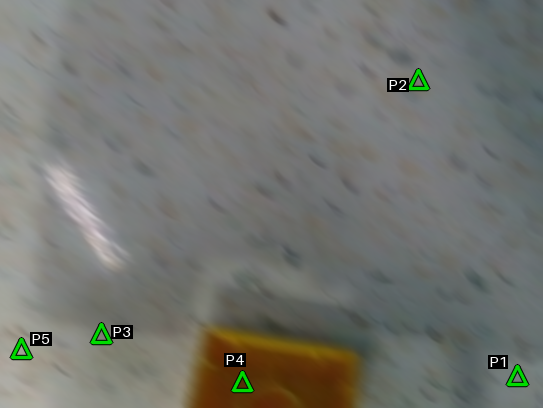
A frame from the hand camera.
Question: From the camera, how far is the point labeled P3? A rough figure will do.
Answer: 12 cm

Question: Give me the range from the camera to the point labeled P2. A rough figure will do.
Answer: 11 cm

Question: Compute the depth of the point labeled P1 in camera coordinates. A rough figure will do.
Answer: 11 cm

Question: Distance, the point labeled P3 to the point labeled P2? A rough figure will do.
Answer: 9 cm

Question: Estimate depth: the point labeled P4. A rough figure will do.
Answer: 11 cm

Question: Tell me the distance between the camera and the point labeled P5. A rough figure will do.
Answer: 12 cm

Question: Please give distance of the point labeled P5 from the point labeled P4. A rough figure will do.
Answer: 5 cm

